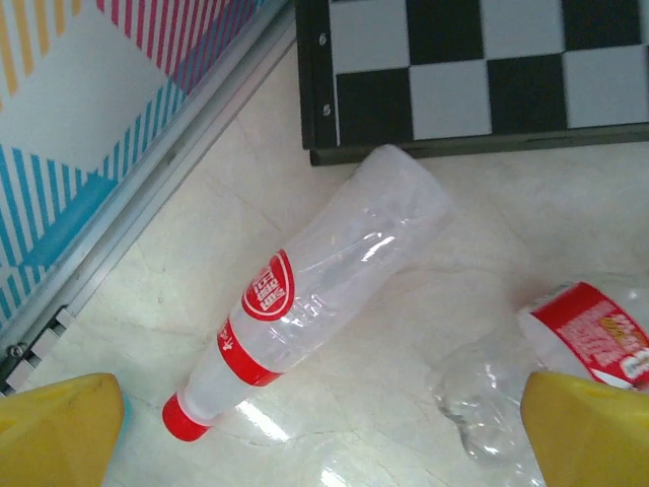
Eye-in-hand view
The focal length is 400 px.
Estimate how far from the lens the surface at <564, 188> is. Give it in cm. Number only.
24.1
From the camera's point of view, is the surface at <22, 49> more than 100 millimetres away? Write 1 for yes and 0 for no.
1
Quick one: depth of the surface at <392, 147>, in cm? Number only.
20.2
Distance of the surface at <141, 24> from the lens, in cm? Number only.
22.4
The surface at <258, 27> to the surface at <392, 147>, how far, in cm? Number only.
15.1
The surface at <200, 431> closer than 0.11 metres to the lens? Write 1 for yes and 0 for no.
0
